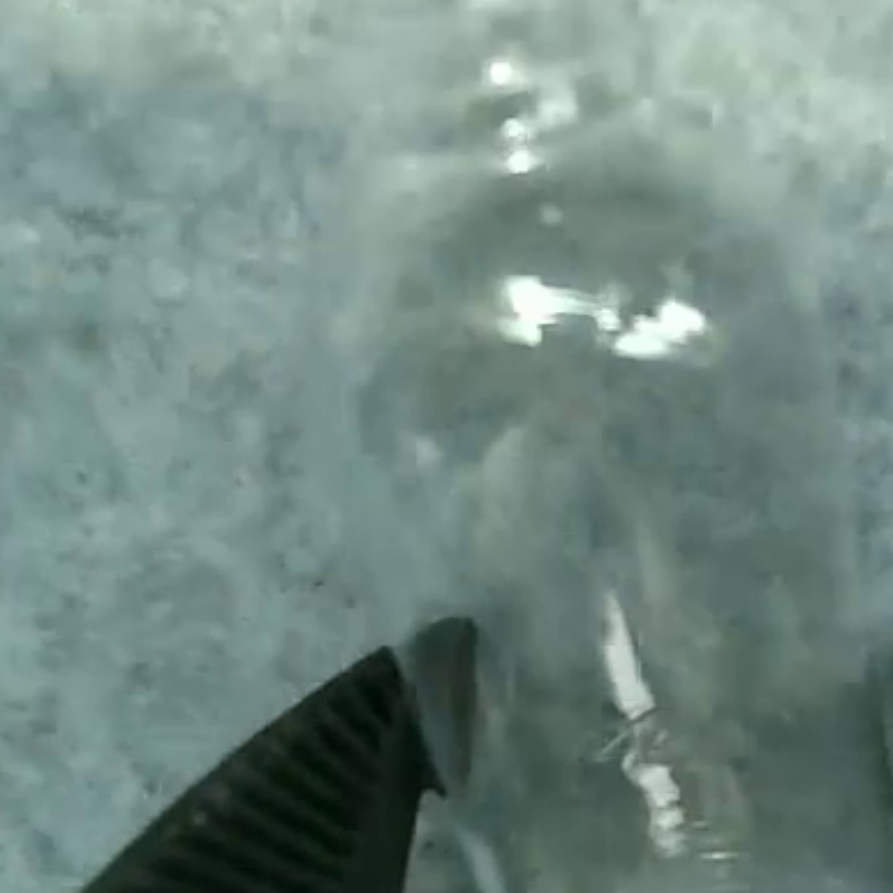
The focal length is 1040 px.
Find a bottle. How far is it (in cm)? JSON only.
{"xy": [586, 403], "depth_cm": 10.4}
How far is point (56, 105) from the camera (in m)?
0.10
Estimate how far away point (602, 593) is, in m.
0.11
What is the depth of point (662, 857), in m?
0.12
